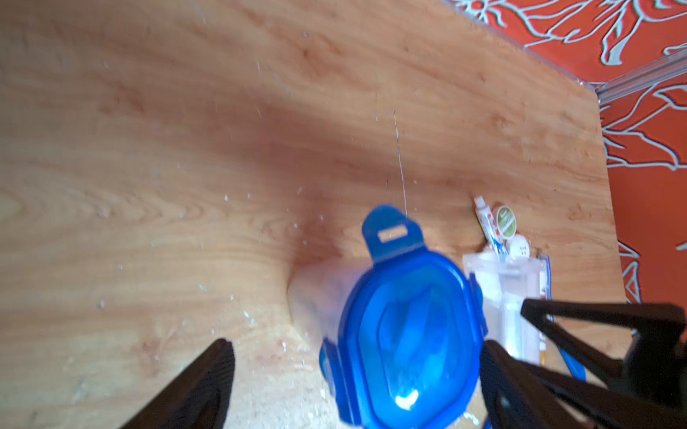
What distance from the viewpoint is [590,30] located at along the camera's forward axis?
1.489 ft

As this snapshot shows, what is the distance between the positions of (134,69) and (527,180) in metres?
0.511

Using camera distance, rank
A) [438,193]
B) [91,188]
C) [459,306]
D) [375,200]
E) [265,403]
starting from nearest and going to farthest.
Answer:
1. [459,306]
2. [91,188]
3. [265,403]
4. [375,200]
5. [438,193]

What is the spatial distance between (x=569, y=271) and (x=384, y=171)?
15.33 inches

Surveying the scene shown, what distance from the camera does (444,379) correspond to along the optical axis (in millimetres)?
131

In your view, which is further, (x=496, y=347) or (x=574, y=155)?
(x=574, y=155)

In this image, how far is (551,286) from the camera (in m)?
0.413

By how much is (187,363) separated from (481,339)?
207 millimetres

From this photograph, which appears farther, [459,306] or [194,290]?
[194,290]

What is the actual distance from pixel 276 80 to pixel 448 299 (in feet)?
0.791

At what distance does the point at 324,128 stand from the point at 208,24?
13.2cm

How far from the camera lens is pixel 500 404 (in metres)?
0.086

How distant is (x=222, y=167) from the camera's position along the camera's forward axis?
0.782 feet

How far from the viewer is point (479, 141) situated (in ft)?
1.250

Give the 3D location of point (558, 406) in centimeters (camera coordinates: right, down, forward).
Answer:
(5.4, 4.5, 6.5)

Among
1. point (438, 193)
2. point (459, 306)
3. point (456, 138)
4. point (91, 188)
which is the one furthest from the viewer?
point (456, 138)

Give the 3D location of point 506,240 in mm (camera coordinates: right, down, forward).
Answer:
(231, 33, 365)

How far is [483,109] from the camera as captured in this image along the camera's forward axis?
39.2 centimetres

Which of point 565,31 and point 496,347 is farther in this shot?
point 565,31

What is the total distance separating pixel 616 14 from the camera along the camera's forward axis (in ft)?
1.381

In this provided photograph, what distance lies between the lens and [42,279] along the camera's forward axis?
0.189 metres

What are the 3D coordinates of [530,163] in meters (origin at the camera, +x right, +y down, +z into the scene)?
(0.314, -0.080, 0.427)
